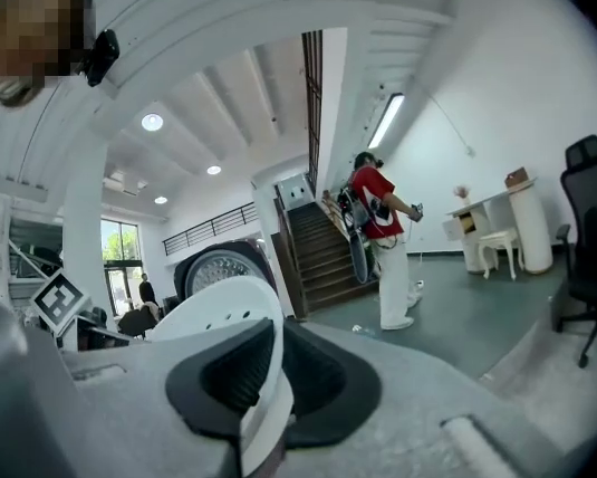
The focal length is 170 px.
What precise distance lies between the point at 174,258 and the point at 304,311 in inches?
241.54

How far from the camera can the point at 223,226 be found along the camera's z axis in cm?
609.3

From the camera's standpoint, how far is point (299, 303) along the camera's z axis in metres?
2.342

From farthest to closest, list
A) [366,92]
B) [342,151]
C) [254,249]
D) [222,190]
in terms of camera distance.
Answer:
1. [222,190]
2. [342,151]
3. [366,92]
4. [254,249]

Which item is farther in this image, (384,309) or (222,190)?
(222,190)

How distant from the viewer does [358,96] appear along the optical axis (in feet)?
5.697

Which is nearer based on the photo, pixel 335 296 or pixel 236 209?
pixel 335 296

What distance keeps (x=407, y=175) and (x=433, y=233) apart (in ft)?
3.713

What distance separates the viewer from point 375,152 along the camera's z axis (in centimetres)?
339.1

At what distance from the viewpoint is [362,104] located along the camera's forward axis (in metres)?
1.955

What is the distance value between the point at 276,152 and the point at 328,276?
5211mm

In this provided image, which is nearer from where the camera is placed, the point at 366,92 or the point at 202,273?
the point at 202,273

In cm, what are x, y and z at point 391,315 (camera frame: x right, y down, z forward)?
(78.8, 63.7, 127.9)

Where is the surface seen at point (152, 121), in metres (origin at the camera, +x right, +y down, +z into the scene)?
(-3.498, -2.926, 2.676)

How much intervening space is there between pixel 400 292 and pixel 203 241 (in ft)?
21.494

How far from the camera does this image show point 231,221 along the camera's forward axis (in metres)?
6.135

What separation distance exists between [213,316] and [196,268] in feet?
0.888

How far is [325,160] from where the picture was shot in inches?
126.48

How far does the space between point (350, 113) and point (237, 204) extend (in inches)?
208.92

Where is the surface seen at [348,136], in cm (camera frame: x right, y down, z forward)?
(83.7, -162.7, 243.2)

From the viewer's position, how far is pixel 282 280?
7.745 feet

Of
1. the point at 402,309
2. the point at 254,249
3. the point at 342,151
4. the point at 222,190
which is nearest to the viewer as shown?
the point at 254,249

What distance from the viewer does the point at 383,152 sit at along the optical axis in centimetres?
314.1
